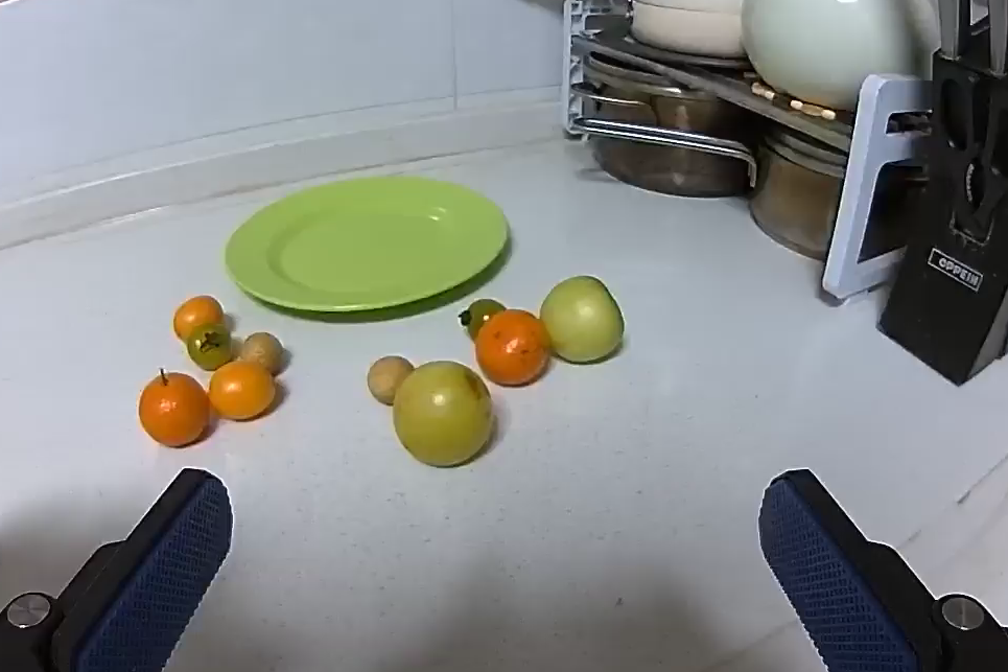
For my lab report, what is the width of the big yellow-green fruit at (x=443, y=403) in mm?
Something like 48 millimeters.

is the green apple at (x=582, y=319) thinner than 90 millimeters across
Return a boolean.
True

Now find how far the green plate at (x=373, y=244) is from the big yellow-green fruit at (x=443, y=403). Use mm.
Just about 238 millimeters.

